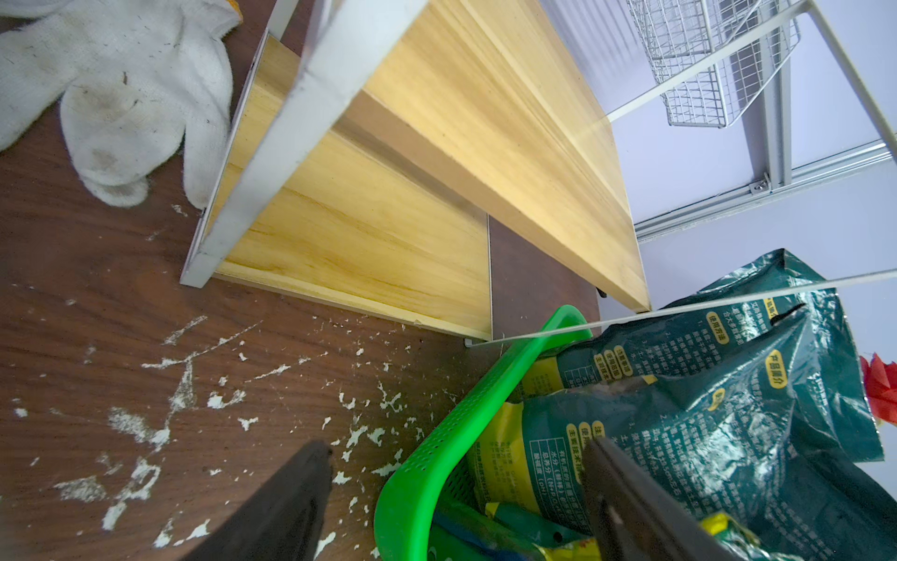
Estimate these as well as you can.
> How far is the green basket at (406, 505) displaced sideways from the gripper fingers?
It comes to 0.029 meters left.
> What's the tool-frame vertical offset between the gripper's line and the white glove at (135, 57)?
Approximately 0.115 meters up.
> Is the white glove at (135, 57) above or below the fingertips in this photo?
The white glove at (135, 57) appears above the fingertips in the photo.
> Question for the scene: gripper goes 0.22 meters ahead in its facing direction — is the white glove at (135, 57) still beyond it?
no
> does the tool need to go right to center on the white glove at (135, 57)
no
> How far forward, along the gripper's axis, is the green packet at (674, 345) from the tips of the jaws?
I'd say 0.152 meters.
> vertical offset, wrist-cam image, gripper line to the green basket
Roughly 0.121 meters down.
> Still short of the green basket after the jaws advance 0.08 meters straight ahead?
no
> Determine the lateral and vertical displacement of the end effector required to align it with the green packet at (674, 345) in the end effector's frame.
Move 0.189 meters right and 0.082 meters down.
